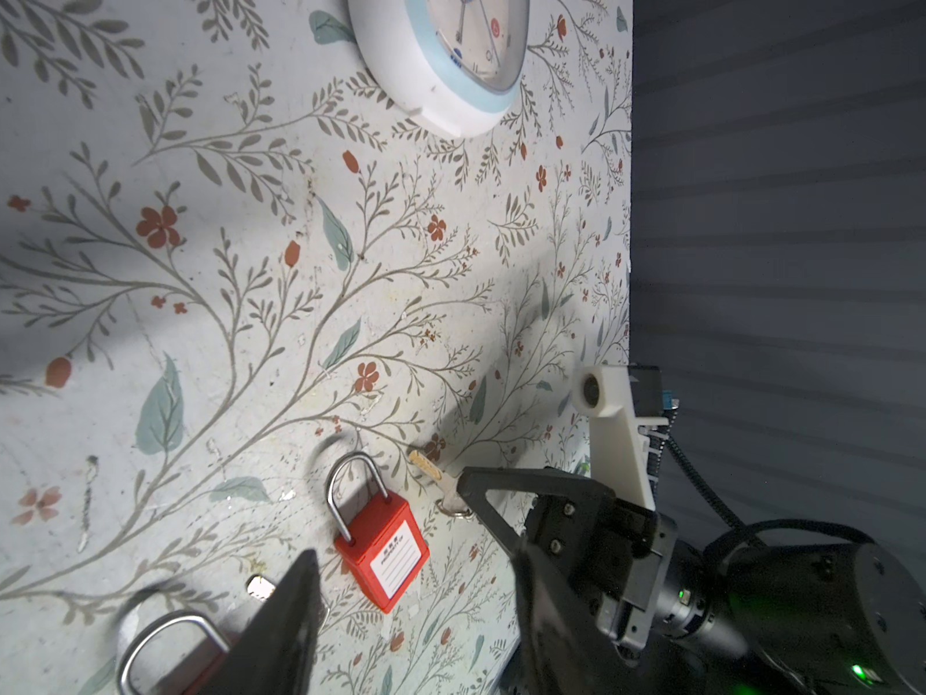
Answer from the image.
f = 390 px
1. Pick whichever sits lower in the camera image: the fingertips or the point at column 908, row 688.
The point at column 908, row 688
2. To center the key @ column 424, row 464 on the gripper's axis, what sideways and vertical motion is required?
Right: 0.6 cm, then down: 8.1 cm
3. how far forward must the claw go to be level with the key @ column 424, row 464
12.5 cm
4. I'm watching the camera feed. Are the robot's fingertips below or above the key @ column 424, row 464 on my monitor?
Below
